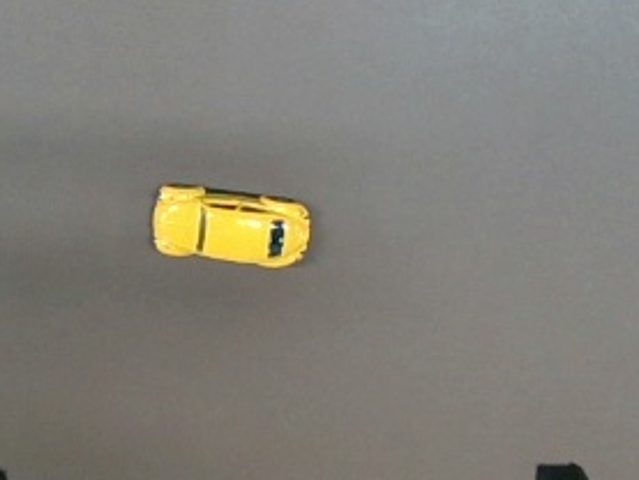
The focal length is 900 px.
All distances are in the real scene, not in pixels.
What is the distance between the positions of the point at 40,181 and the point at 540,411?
0.387 metres

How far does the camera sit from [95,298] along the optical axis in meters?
0.644

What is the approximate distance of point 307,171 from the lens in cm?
61.4

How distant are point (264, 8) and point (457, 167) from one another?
170 millimetres

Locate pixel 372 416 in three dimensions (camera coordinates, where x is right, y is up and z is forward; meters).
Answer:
(0.038, -0.124, 0.649)

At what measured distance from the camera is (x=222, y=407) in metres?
0.655

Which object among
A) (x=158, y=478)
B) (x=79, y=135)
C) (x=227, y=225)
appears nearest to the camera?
(x=227, y=225)

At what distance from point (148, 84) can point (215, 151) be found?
0.065m

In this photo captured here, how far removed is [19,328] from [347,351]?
9.28 inches

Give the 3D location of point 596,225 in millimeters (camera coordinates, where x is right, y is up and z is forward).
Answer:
(189, 11, 609)

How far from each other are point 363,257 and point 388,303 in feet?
0.122

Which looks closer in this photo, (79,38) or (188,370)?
(79,38)

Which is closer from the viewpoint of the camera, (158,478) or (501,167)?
(501,167)

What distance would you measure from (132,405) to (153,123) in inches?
8.06

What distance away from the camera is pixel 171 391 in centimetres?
65.5

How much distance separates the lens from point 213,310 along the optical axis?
2.101ft

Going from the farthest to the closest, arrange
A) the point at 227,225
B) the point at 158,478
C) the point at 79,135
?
the point at 158,478 → the point at 79,135 → the point at 227,225

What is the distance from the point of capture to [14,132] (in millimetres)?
622

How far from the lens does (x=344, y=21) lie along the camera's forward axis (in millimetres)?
591

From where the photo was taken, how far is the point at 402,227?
618 mm

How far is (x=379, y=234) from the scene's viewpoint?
62.0 cm

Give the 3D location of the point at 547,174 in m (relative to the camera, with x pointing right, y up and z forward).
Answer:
(0.155, 0.045, 0.604)
